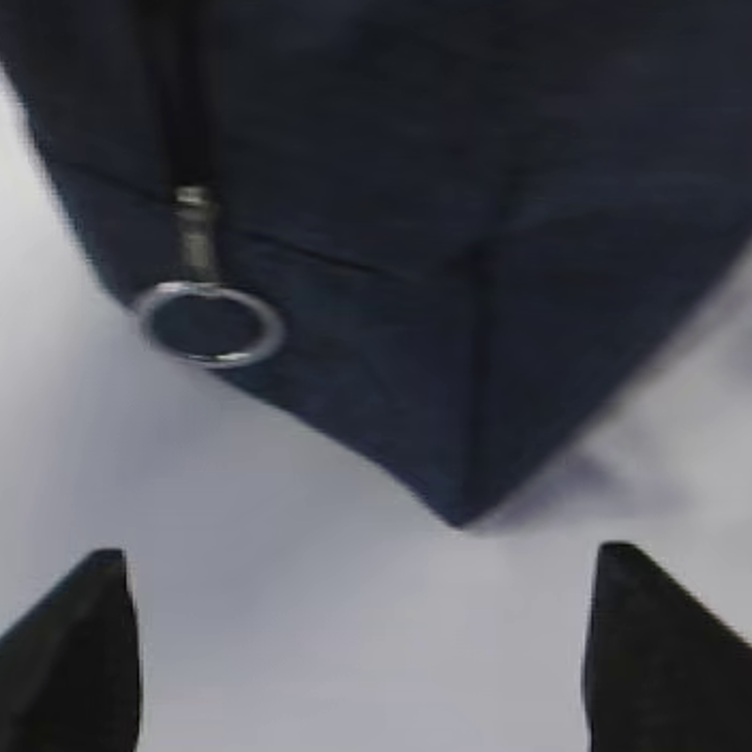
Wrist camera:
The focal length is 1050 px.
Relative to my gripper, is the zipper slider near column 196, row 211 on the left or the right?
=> Left
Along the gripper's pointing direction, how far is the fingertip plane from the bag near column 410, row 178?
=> 6 cm
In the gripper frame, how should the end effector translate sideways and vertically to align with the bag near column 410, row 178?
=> 1 cm right, 4 cm up
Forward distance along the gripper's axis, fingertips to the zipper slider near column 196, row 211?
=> 10 cm
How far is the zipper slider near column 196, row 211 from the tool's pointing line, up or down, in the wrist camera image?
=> 2 cm up
